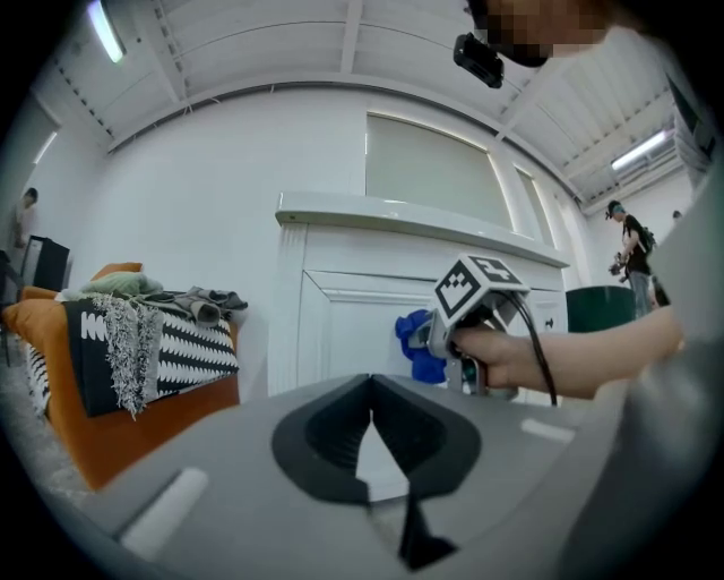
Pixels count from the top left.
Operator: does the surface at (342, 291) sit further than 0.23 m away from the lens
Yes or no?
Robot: yes
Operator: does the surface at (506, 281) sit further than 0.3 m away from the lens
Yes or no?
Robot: no
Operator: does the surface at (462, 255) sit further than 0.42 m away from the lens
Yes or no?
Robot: no
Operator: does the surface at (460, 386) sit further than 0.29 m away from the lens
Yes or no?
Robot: no
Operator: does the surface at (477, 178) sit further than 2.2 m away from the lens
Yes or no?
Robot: no
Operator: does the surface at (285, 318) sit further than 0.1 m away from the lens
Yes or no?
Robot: yes
